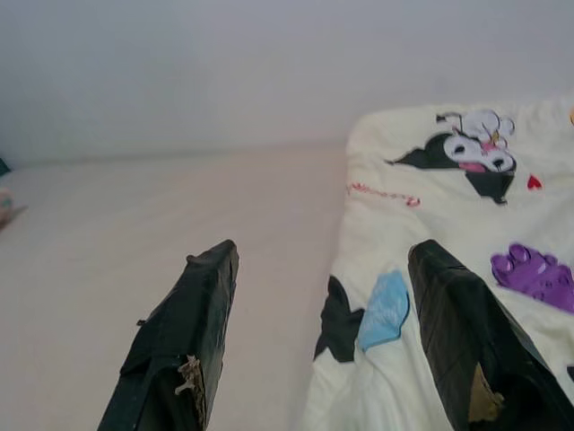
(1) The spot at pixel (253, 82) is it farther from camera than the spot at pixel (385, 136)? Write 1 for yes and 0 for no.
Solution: 1
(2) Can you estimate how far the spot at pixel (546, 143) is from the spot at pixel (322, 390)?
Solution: 565 mm.
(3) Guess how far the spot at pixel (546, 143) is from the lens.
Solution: 626 mm.
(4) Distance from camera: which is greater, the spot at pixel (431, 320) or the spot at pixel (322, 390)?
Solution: The spot at pixel (322, 390).
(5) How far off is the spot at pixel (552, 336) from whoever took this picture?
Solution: 266 mm.
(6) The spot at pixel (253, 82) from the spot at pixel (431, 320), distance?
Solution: 842 mm.
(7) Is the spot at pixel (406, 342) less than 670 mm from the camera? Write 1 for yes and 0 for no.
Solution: 1
